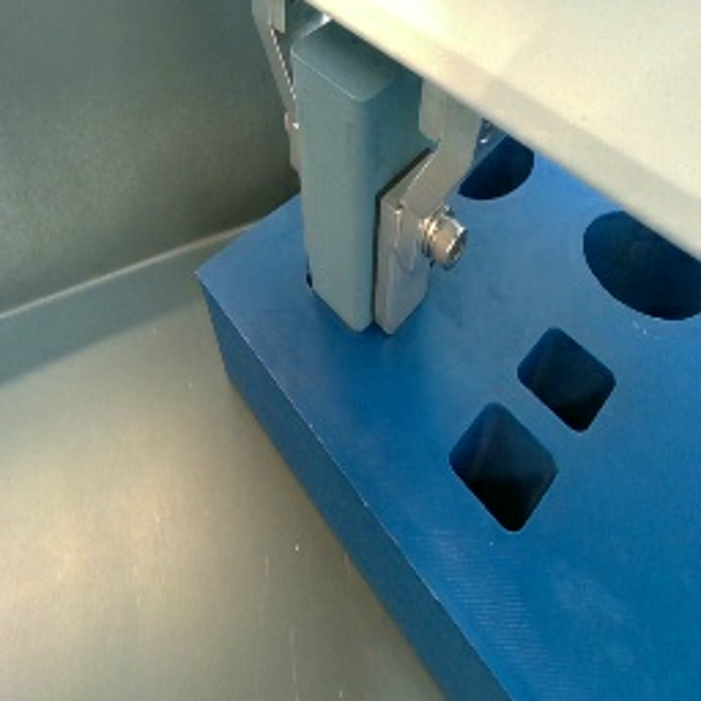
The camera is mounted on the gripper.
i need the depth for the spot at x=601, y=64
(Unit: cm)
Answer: 6.2 cm
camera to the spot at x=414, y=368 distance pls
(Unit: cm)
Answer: 13.7 cm
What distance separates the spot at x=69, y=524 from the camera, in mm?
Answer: 164 mm
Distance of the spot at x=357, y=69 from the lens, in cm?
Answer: 10.1 cm
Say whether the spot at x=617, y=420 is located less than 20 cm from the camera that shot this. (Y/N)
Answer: Y
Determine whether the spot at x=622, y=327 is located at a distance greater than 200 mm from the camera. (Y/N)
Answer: N
